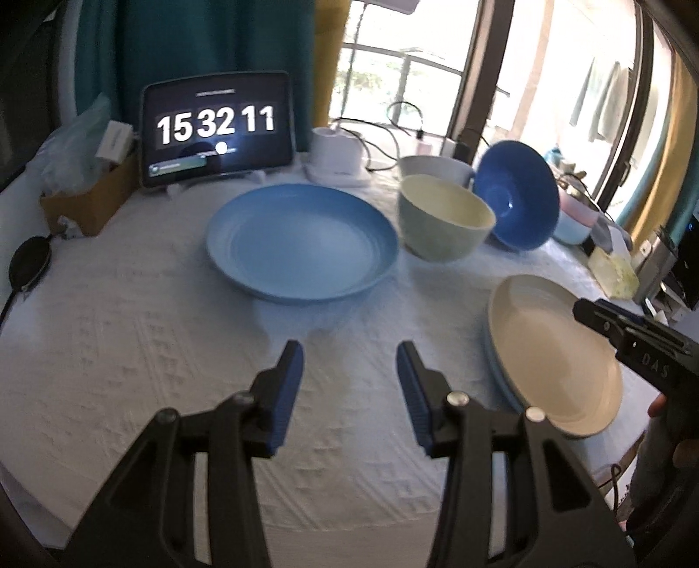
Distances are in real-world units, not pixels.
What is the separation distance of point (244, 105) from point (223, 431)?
429 mm

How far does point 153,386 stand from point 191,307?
0.076 m

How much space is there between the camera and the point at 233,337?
0.189 metres

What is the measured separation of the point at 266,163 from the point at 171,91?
0.680 feet

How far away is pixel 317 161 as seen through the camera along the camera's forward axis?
402 mm

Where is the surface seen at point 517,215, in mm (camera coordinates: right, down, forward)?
(281, -111, 369)

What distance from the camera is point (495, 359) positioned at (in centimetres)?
18.2

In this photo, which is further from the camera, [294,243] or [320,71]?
[320,71]

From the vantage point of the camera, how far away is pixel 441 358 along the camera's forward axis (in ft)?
0.675

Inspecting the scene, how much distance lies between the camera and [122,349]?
0.154 meters

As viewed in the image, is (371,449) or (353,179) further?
(353,179)

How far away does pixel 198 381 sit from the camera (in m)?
0.157

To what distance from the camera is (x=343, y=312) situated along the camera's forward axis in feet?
0.737

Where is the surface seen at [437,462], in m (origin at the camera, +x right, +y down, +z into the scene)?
(0.060, 0.121, 0.143)

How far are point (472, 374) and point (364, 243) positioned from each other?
174 millimetres

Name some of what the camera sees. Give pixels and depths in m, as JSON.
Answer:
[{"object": "tablet clock", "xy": [216, 131], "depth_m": 0.320}, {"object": "white bowl", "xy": [432, 168], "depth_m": 0.321}, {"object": "dark blue bowl", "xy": [515, 197], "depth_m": 0.369}, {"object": "cream bowl", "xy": [445, 223], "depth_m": 0.239}, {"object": "light blue plate", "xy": [302, 245], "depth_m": 0.272}, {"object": "white charger", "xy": [337, 157], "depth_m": 0.398}]

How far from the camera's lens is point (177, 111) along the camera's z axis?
0.278 m

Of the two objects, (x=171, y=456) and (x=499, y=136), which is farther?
(x=499, y=136)
